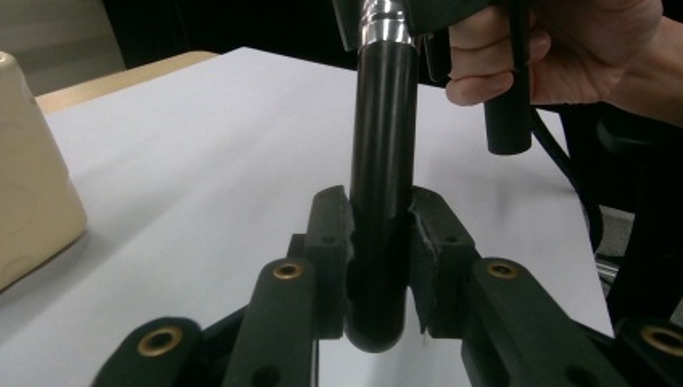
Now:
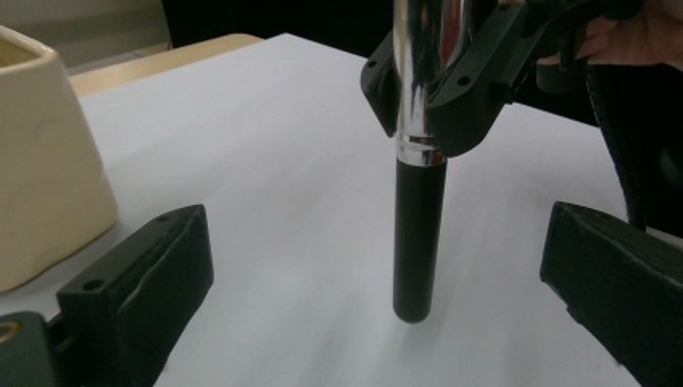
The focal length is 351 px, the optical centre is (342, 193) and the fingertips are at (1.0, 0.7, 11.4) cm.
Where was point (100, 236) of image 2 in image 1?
[69, 245]
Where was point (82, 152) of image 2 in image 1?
[47, 156]
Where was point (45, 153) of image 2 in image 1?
[8, 158]
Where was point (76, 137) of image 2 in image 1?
[39, 141]
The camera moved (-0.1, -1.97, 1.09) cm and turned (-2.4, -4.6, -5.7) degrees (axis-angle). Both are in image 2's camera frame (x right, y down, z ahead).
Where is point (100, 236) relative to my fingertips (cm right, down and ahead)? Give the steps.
In image 1: (69, 245)
Lens distortion: small
Without the rotation = (69, 245) rotated by (2.4, 4.6, 5.7) degrees = (110, 203)
Shift in y = 203 − 236 = -33 px
Pixels from centre = 203 − 193 = 10 px
Depth = (focal length × move down − pixels from centre × move ahead) ÷ shift = (351 × (-1.97) − 10 × 1.09) ÷ (-33) = (-691.47 − 10.9) ÷ (-33) = -702.37 ÷ (-33) = 21.3 cm
Right of the camera ≈ -14.9 cm
Down from the camera ≈ 2.6 cm
From the fingertips = (right, down, depth) − fingertips = (-14.9, 2.6, 21.3) − (1.0, 0.7, 11.4) = (-15.9, 1.9, 9.9) cm
Between the fingers? no
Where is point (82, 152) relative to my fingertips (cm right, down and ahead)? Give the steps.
In image 1: (47, 156)
Lens distortion: small
Without the rotation = (47, 156) rotated by (2.4, 4.6, 5.7) degrees = (96, 117)
Shift in y = 117 − 152 = -35 px
Pixels from centre = 117 − 193 = -76 px
Depth = (focal length × move down − pixels from centre × move ahead) ÷ shift = (351 × (-1.97) − (-76) × 1.09) ÷ (-35) = (-691.47 − (-82.84)) ÷ (-35) = -608.63 ÷ (-35) = 17.4 cm
Right of the camera = (x − centre x) × depth ÷ focal length = (82 − 342) × 17.4 ÷ 351 = -12.9 cm
Down from the camera = (y − centre y) × depth ÷ focal length = (152 − 193) × 17.4 ÷ 351 = -2.0 cm
From the fingertips = (right, down, depth) − fingertips = (-12.9, -2.0, 17.4) − (1.0, 0.7, 11.4) = (-13.9, -2.7, 6.0) cm
Between the fingers? no
